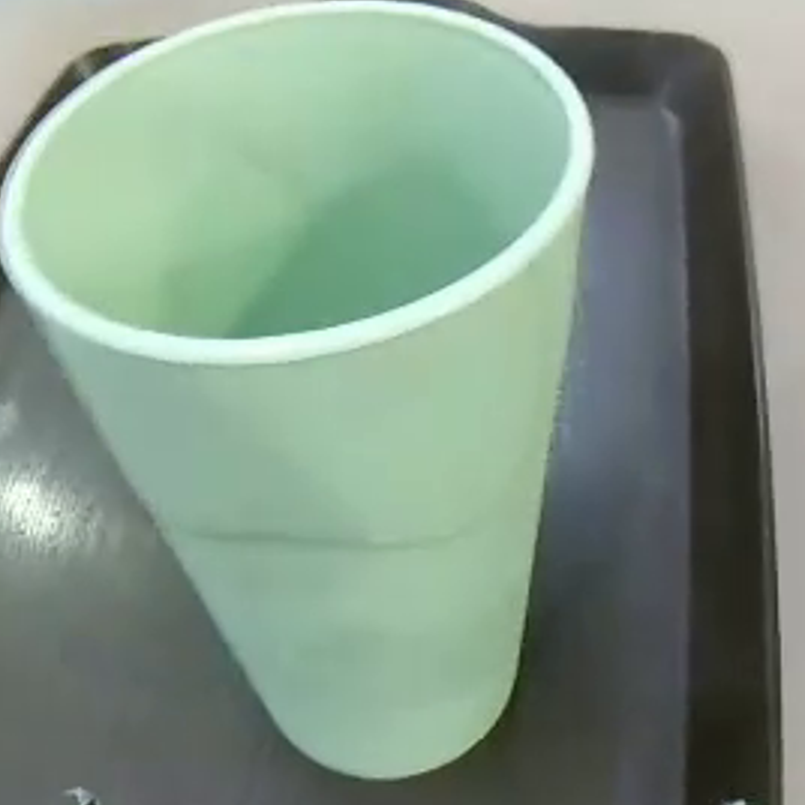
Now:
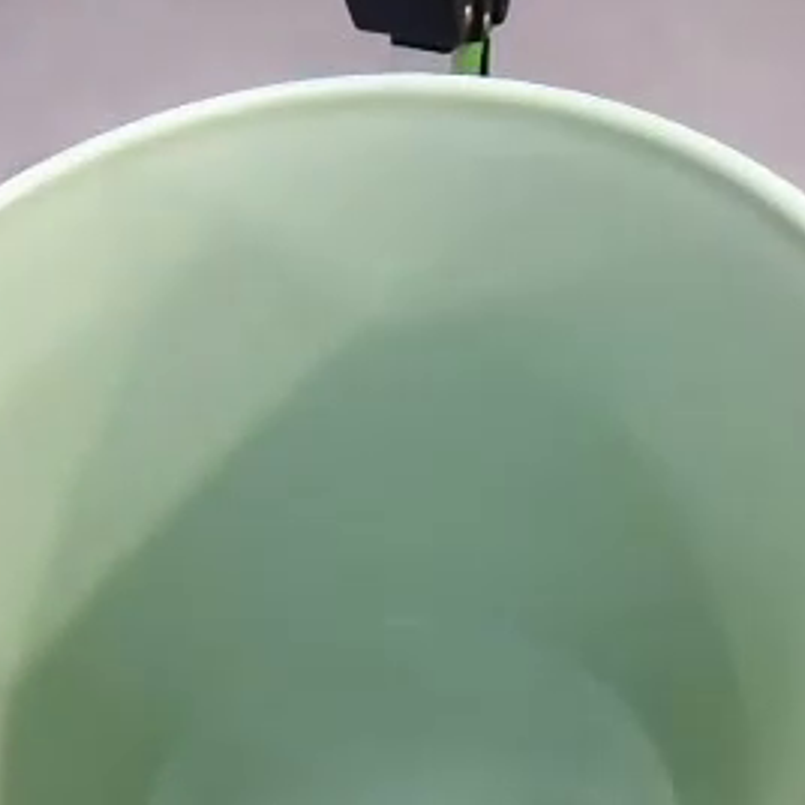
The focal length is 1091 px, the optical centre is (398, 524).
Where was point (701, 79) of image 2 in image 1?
out of view
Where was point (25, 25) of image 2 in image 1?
out of view
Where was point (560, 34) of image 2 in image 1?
out of view
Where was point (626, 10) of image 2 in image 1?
out of view
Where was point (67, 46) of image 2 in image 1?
out of view
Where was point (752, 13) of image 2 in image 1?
out of view
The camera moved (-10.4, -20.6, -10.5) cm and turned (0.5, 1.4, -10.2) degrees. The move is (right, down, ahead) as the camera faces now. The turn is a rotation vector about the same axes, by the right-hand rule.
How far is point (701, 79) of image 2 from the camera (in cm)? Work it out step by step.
Match in image 1: out of view, so can't triangulate
Depth ≈ 247.1 cm
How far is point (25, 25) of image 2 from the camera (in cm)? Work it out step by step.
Match in image 1: out of view, so can't triangulate
Depth ≈ 262.0 cm
